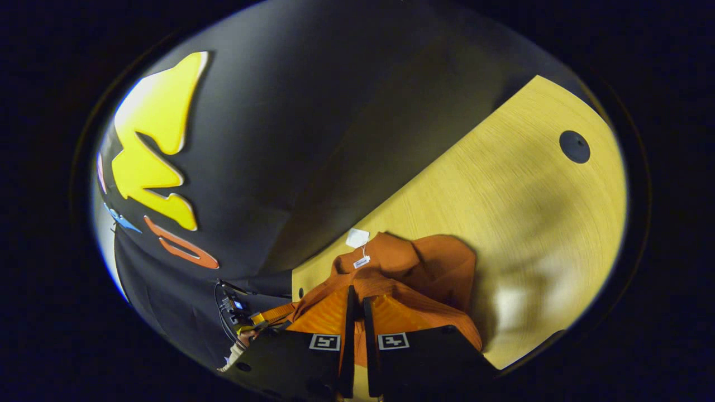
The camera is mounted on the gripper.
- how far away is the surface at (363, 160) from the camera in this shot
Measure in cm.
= 24.6
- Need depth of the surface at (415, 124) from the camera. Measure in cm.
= 21.0
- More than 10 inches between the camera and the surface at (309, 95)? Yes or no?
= no
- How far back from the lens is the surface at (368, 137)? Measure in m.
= 0.210
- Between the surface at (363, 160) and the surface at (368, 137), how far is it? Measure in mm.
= 44
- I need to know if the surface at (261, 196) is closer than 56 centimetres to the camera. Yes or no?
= yes
